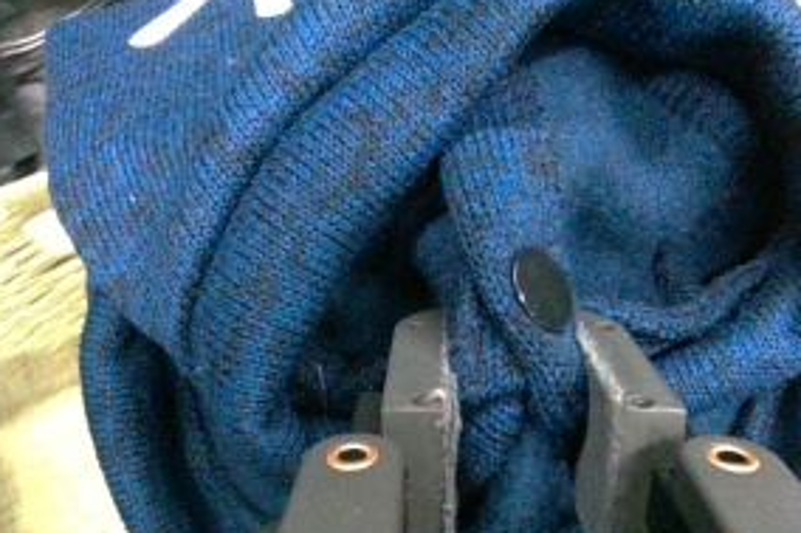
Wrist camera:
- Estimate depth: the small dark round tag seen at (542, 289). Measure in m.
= 0.09
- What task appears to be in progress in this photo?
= The gripper appears to be grasping a fold of the blue item, perhaps in order to pick it up or move it.
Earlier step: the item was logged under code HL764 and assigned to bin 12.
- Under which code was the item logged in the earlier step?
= The item was logged under code HL764.
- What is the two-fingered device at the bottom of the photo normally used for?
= It is normally used for grasping and holding objects.
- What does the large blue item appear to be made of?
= It appears to be made of knitted fabric.
